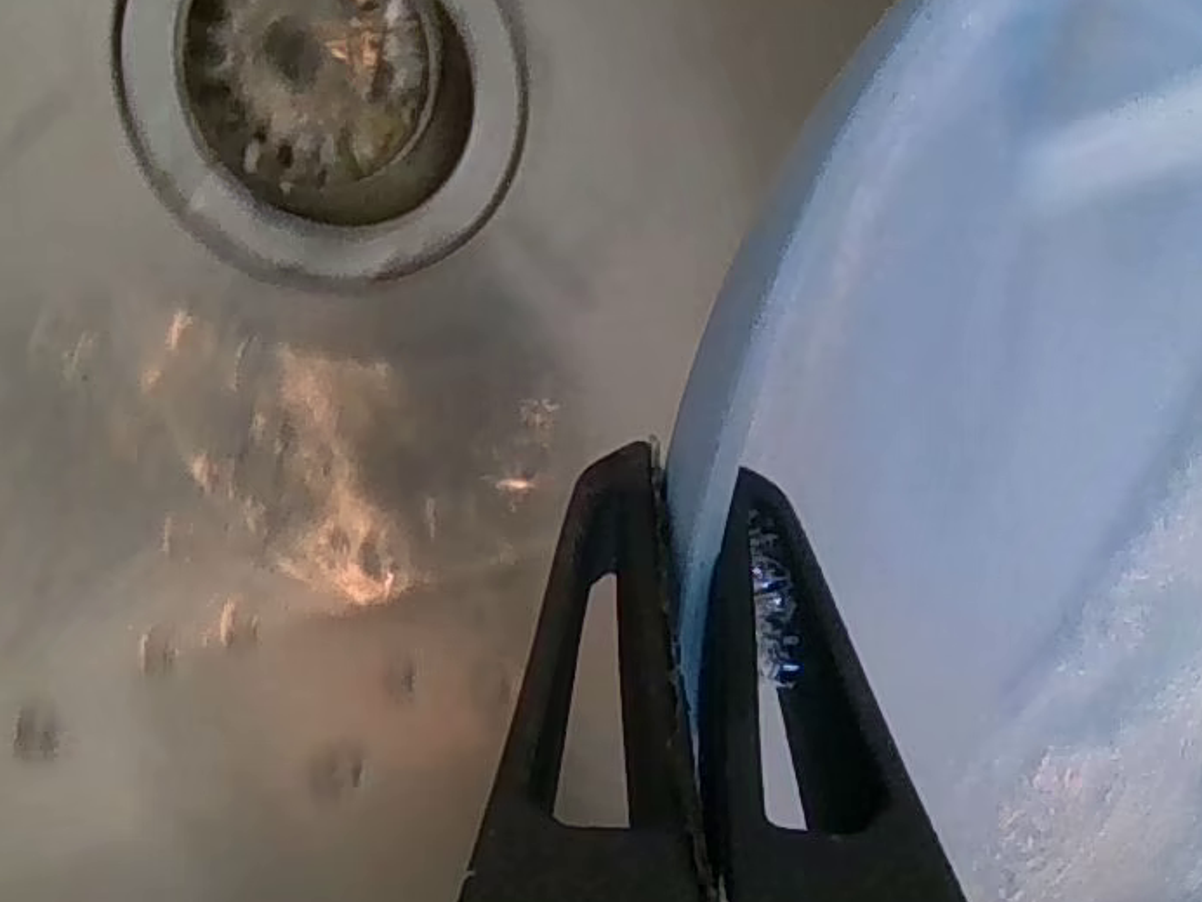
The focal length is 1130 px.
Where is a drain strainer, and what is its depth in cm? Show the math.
Pixel: (318, 73)
Opposite edges: (120, 89), (521, 89)
Apparent size = 521 - 120 = 401 px
Actual size: about 11.5 cm
Depth = focal length * actual size / apparent size = 1130 * 11.5 / 401 = 32.4 cm
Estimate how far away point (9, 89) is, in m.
0.28
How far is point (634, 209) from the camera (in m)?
0.37
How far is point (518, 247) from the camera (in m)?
0.35
